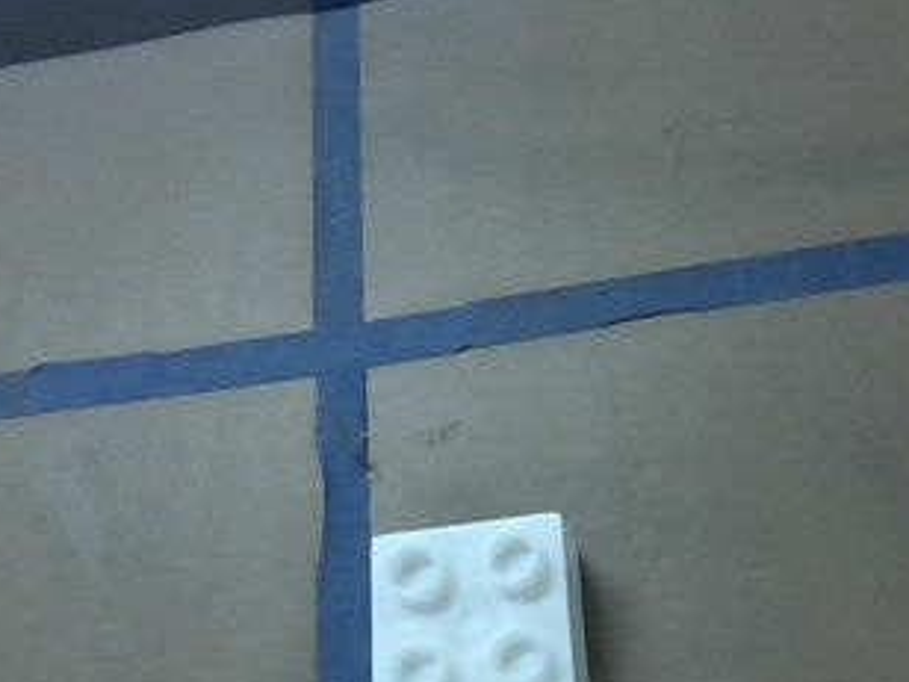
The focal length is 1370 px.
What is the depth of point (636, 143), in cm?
27.3
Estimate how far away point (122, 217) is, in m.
0.283
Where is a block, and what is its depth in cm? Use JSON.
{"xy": [479, 662], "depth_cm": 21.3}
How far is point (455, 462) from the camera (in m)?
0.250
